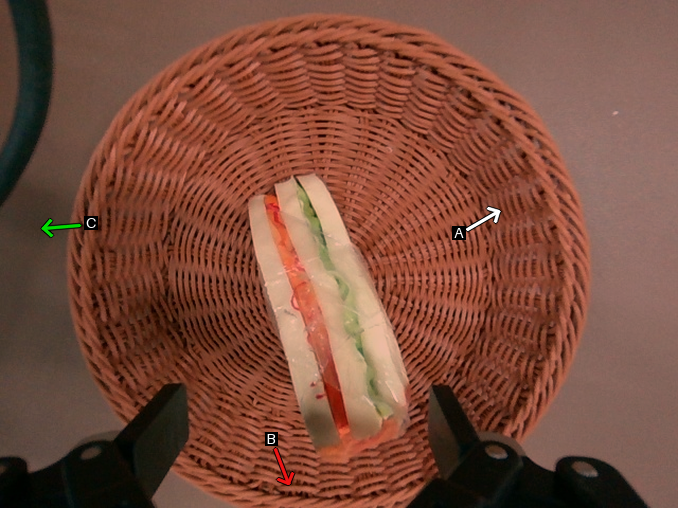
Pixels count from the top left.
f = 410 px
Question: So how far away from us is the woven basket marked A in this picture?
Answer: 252 millimetres.

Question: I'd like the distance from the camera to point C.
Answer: 283 millimetres.

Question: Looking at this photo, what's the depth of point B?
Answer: 264 millimetres.

